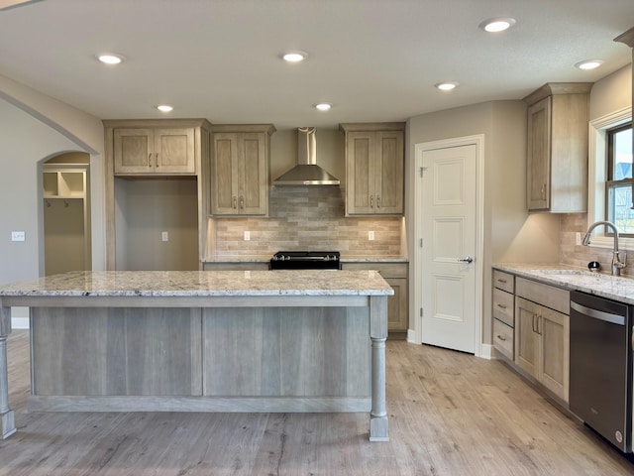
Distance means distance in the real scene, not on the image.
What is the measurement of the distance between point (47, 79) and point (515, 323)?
4.18 meters

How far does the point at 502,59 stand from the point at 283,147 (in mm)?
2844

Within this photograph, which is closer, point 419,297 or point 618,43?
point 618,43

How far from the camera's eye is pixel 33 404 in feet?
9.25

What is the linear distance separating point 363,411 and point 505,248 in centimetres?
211

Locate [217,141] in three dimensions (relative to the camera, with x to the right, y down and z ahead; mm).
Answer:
(-1150, -1116, 4852)

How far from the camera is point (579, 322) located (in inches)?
99.3

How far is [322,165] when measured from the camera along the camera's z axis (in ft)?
16.8

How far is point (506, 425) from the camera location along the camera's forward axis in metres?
2.64

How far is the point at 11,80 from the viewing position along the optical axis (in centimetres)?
324

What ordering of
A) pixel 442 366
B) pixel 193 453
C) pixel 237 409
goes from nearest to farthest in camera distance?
pixel 193 453
pixel 237 409
pixel 442 366

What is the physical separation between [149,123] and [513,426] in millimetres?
4368

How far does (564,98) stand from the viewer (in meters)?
3.45

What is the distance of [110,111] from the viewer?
4.22m

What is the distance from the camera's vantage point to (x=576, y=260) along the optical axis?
3631mm

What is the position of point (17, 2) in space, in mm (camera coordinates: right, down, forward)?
(-1503, -1180, 2105)

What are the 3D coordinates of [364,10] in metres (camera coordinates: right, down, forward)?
(0.24, -1.17, 2.17)

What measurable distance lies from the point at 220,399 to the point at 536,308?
2.34m

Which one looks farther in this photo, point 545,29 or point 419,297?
point 419,297

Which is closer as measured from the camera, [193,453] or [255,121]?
[193,453]

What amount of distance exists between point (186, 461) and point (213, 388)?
59 cm

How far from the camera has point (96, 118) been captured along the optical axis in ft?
14.7

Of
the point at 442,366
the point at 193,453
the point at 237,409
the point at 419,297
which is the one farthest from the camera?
the point at 419,297
